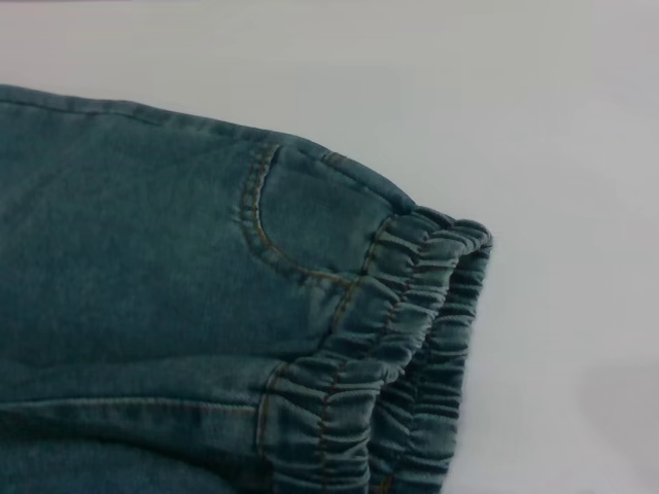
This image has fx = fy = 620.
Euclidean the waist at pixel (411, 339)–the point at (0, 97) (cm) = 32.1
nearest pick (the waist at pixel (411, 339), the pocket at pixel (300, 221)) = waist
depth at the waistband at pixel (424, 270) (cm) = 28.4
